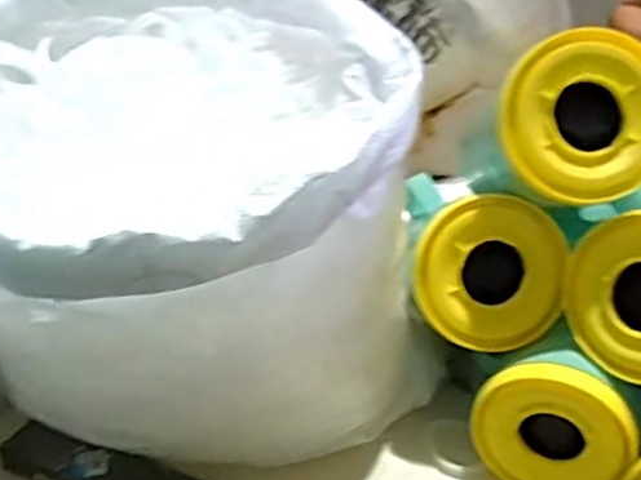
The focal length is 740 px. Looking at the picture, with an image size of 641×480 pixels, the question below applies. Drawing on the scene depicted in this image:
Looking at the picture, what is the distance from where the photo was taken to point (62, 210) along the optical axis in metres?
0.42

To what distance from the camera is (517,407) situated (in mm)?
602

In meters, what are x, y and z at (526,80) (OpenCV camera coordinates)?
(0.155, -0.119, 0.552)

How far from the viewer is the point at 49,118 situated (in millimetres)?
540

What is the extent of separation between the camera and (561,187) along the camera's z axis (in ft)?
1.82

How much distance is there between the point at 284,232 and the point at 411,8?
1.796 ft

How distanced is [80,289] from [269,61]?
25.3cm

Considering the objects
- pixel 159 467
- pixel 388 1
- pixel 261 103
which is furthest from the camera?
pixel 388 1

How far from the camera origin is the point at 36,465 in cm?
61.4

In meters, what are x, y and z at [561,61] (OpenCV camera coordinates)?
(0.180, -0.133, 0.550)

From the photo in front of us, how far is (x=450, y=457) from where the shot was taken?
644 mm

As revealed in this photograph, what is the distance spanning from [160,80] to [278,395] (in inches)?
10.01

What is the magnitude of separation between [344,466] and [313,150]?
333mm

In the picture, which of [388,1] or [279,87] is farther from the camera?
[388,1]

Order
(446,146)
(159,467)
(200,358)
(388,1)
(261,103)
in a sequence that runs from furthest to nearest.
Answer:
(446,146) → (388,1) → (159,467) → (261,103) → (200,358)

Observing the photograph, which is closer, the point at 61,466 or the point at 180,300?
the point at 180,300

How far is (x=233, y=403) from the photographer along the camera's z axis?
0.55m

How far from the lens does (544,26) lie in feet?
3.30

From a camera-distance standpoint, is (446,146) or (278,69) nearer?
(278,69)

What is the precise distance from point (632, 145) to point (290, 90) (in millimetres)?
262

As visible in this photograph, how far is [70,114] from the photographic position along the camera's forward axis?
0.54 m

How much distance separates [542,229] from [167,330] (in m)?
0.33

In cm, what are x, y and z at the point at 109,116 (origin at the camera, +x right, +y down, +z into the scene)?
(-15.3, -8.9, 54.3)
